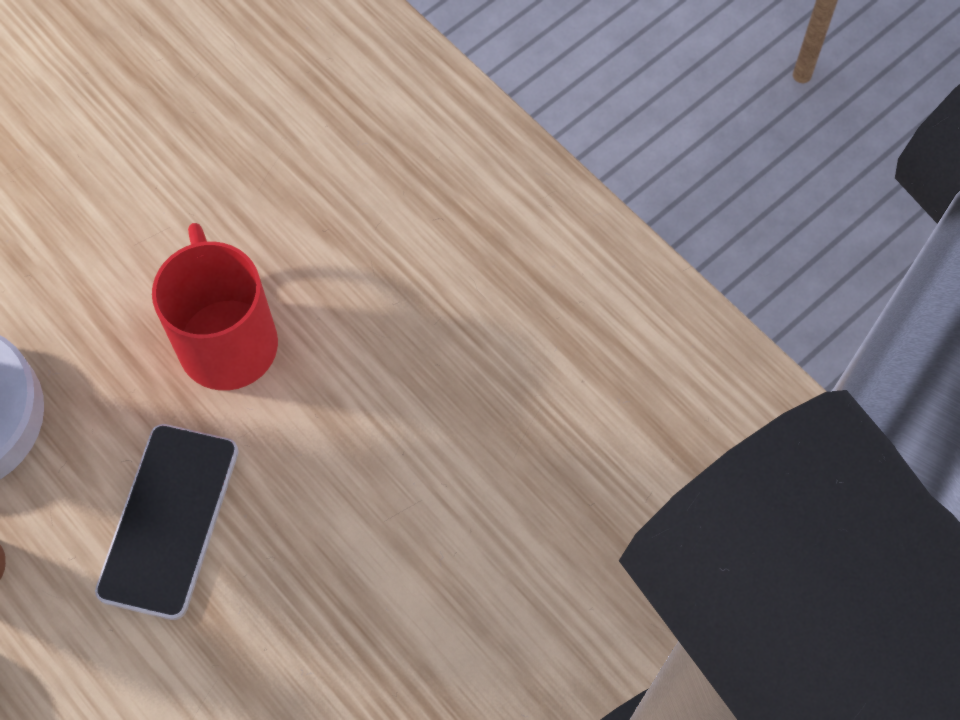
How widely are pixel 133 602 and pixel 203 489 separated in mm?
97

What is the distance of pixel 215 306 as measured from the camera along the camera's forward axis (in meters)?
1.165

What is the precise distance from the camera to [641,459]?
1114mm

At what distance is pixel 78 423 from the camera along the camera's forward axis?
1.130 m

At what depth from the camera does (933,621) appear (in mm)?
457

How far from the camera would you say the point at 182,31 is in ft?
4.192

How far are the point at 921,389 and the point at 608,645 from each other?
1.856 ft

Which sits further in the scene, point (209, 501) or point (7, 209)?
point (7, 209)

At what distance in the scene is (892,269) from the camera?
2027 millimetres

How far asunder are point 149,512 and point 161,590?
0.061 m

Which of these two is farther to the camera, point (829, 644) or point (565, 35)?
point (565, 35)

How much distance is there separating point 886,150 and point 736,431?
111.2 centimetres

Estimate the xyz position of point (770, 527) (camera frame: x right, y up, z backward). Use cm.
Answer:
(9.3, -5.4, -47.3)

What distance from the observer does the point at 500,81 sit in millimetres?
2157

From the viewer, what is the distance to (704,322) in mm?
1161

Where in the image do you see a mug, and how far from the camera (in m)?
(215, 304), 1.166 m

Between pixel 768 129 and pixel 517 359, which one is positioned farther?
pixel 768 129

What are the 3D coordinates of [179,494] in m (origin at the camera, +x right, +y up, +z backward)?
(-0.224, -0.100, -1.097)
